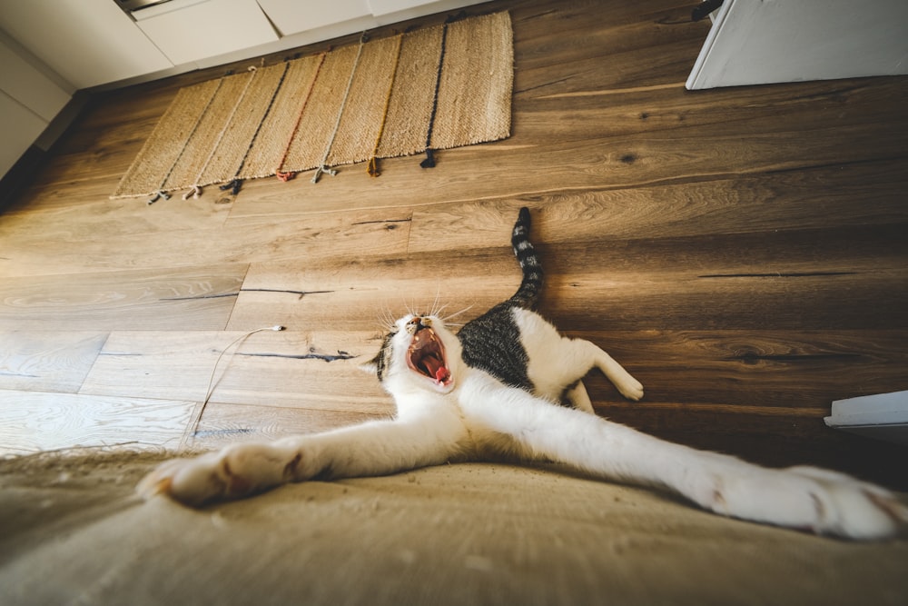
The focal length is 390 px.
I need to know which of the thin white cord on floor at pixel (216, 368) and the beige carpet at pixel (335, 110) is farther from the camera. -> The beige carpet
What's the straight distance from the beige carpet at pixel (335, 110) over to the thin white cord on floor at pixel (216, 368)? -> Around 71.6 cm
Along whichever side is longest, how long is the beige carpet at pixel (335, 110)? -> Around 112.1 cm
